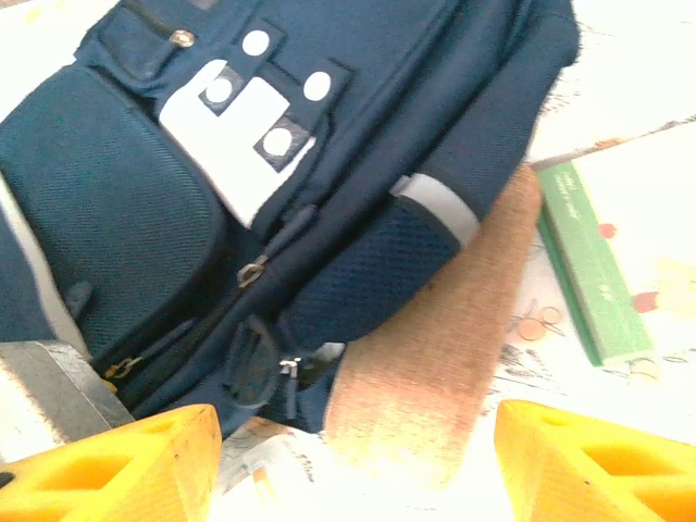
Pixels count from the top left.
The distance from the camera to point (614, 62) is 22 cm.
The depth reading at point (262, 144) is 22 cm.
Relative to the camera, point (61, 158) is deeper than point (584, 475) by 21 cm.
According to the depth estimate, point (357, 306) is 17 cm from the camera.
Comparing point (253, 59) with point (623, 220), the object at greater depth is point (253, 59).
